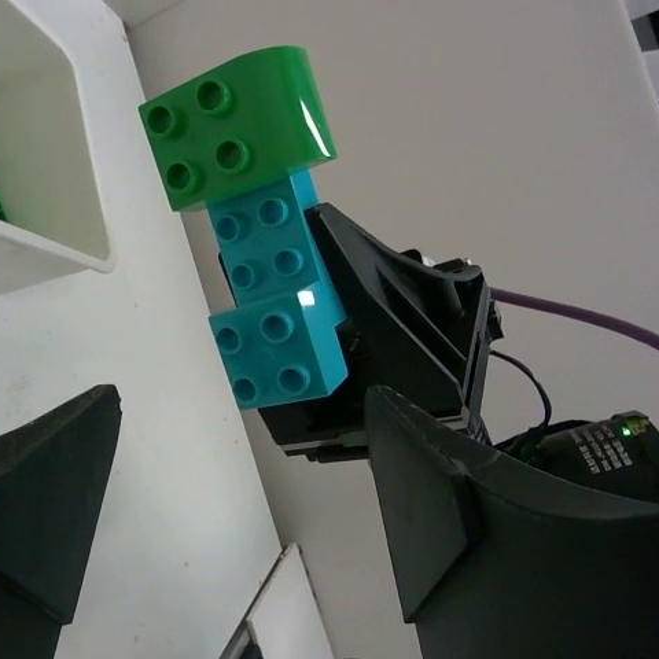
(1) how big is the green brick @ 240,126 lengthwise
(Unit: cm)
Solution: 4.9 centimetres.
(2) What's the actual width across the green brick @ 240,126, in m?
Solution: Probably around 0.033 metres.
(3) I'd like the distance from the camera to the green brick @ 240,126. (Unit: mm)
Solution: Estimated at 144 millimetres.
